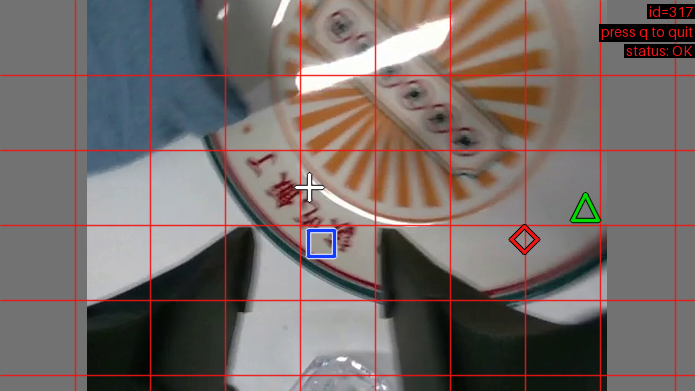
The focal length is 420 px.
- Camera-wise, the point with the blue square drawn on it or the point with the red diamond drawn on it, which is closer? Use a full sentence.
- The point with the blue square drawn on it and the point with the red diamond drawn on it differ in depth, and the closer of them is the point with the red diamond drawn on it.
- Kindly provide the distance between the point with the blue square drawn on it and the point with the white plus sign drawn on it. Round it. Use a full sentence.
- The distance separating the point with the blue square drawn on it and the point with the white plus sign drawn on it is roughly 3 cm.
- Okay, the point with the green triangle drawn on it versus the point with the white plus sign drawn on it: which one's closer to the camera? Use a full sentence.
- Of the point with the green triangle drawn on it and the point with the white plus sign drawn on it, the camera is closer to the point with the green triangle drawn on it.
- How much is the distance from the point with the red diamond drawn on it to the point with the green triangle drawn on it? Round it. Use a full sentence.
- distance from the point with the red diamond drawn on it to the point with the green triangle drawn on it is roughly 3 cm
